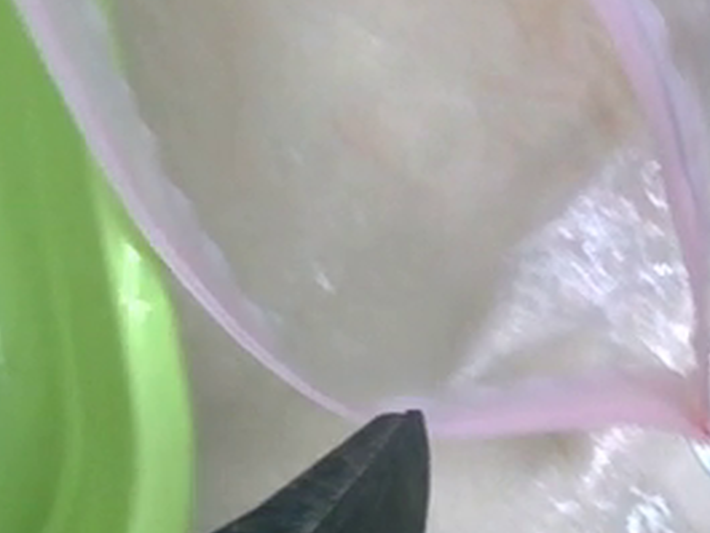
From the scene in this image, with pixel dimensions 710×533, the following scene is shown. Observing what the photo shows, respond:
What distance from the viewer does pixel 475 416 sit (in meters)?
0.274

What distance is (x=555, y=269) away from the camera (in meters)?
0.295

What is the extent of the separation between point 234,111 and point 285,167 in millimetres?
17

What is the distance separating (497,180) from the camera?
296 mm

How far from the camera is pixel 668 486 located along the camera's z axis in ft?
0.960

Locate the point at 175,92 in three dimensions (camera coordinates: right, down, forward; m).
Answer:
(-0.039, -0.040, 0.284)

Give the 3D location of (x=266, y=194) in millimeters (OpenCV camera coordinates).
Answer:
(-19, -17, 284)

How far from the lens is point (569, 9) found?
307 millimetres

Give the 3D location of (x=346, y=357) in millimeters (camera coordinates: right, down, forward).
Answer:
(-1, 21, 282)

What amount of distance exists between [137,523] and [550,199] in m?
0.146

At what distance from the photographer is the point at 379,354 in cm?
28.3

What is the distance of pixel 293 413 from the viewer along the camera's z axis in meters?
0.278

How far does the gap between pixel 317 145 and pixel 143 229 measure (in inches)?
3.98

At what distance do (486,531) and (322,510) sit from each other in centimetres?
18.0

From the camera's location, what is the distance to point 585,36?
0.306 meters

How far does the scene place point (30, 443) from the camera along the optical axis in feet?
0.854
